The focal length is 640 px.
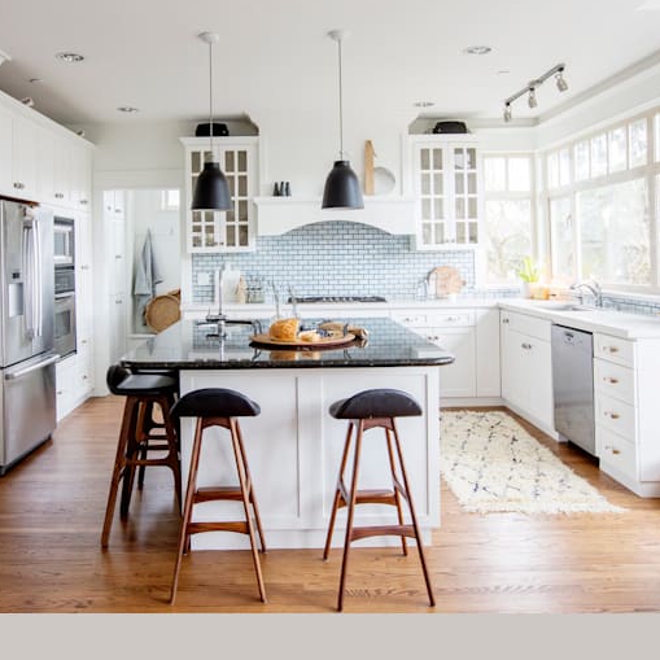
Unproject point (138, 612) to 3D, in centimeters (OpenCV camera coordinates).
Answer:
(-71, 104, 239)

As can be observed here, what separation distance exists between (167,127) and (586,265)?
4.07 m

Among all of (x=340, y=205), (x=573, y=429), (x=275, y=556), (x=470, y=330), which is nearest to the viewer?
(x=275, y=556)

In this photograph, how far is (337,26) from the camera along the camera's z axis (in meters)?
3.59

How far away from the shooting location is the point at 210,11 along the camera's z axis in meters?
3.27

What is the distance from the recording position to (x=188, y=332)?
3.72 metres

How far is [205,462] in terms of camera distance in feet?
9.48

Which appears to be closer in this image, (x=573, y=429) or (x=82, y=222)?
(x=573, y=429)

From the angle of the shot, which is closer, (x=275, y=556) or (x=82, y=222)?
(x=275, y=556)

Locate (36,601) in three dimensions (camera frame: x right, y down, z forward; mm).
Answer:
(-1124, 1036, 2458)

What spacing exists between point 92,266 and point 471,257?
3690 mm

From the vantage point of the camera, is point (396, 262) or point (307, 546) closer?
point (307, 546)

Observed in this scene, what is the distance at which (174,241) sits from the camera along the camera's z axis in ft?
25.0

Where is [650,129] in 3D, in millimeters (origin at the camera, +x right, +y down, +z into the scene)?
(2249, -1422, 4610)

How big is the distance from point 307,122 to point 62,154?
214 centimetres

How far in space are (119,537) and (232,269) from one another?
11.2 ft

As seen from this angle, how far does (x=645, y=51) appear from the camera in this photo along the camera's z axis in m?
4.30

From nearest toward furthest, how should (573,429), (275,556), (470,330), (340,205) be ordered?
1. (275,556)
2. (340,205)
3. (573,429)
4. (470,330)

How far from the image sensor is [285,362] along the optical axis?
2696 mm

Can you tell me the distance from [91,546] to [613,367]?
2978 millimetres

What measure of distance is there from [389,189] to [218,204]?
108 inches

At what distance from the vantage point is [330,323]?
3.67 metres

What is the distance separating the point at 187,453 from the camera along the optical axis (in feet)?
9.50
